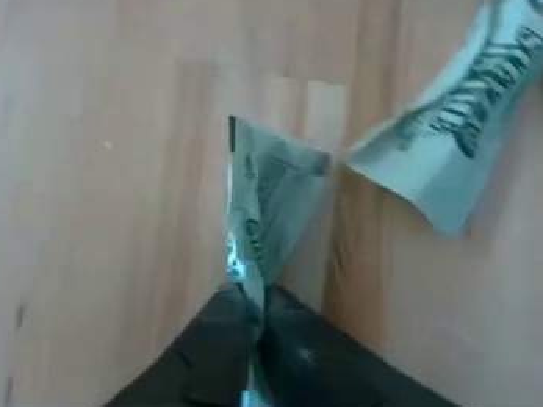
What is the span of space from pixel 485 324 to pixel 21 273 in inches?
4.02

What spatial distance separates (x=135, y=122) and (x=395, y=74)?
61 millimetres

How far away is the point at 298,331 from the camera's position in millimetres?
83

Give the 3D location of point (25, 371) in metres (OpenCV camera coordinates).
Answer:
(-0.053, 0.036, 0.102)

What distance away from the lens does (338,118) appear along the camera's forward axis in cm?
11.9

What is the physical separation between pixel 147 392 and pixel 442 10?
0.360ft

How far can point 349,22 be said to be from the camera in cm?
12.3

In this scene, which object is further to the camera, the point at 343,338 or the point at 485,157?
the point at 485,157

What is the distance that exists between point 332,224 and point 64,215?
59mm

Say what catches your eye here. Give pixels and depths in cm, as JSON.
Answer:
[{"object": "wooden bench", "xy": [21, 174], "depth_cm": 10.8}]

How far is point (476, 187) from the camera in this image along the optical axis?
0.376 ft

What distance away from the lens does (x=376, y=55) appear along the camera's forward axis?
122mm

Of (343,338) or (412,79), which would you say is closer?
(343,338)

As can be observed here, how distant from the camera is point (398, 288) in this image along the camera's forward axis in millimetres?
114

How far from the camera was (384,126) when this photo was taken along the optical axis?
0.114 metres

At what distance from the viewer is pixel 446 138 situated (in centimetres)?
11.1

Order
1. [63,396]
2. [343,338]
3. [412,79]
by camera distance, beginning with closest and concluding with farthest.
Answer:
[343,338] → [63,396] → [412,79]

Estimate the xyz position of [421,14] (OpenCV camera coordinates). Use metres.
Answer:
(0.035, -0.044, 0.125)
